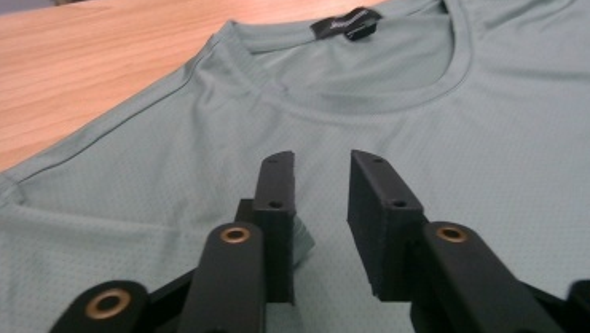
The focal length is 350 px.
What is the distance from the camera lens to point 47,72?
0.207m

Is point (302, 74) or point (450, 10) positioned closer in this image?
point (302, 74)

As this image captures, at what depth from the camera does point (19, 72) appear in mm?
206

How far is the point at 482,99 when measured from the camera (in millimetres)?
215

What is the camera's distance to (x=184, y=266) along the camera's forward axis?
0.144m

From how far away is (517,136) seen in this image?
0.654ft

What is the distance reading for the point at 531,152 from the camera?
0.193 m

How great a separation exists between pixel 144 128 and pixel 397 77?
158mm

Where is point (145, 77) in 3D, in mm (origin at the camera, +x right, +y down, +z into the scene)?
(-93, -56, 210)

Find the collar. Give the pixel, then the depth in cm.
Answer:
[361,72], 22.3 cm

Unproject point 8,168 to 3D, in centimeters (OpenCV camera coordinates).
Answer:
(-14.4, 0.1, 16.7)

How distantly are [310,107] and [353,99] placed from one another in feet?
0.087

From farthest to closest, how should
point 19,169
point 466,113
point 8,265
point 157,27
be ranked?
point 157,27, point 466,113, point 19,169, point 8,265

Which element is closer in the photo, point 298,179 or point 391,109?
point 298,179

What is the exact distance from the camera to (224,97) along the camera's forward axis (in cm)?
20.0

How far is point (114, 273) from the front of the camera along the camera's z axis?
0.464ft

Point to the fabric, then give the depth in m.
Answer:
(322, 168), 0.179 m

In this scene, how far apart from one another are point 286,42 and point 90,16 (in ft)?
0.476

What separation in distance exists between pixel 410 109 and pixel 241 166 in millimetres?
106
